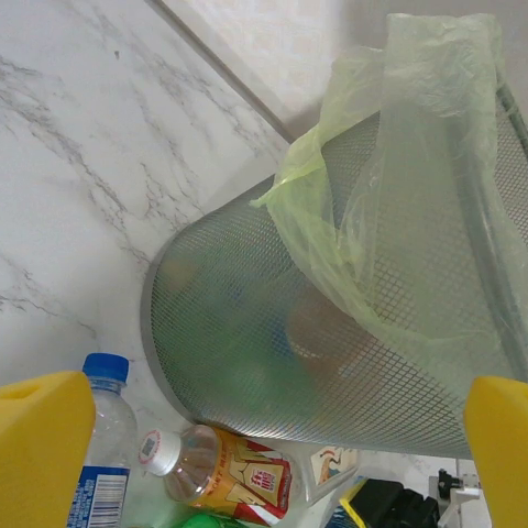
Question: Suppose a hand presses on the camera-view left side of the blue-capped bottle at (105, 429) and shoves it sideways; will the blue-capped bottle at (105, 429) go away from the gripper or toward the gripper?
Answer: toward the gripper

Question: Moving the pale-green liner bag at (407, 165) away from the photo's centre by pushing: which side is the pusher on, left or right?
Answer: left

